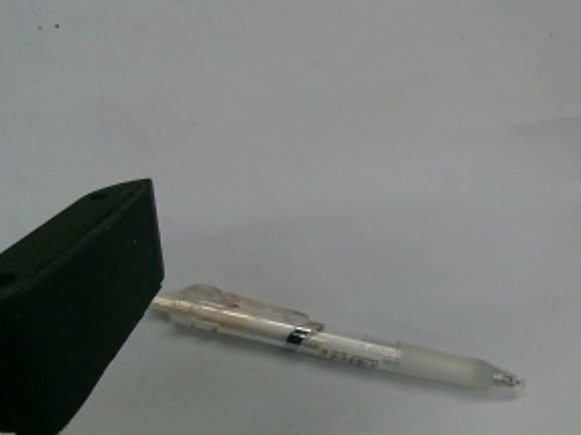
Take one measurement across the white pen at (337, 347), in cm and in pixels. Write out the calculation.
Physical size: about 1.3 cm
Edges: (334, 361), (342, 327)
Size in pixels = sqrt((342 - 334)^2 + (361 - 327)^2) = 35 px
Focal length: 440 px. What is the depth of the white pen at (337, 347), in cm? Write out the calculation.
Depth = focal length * physical size / size in pixels = 440 * 1.3 / 35 = 16.3 cm
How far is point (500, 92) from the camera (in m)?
0.297
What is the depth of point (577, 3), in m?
0.400
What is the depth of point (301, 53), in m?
0.271
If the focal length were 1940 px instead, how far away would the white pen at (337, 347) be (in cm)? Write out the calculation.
Depth = focal length * physical size / size in pixels = 1940 * 1.3 / 35 = 72.1 cm
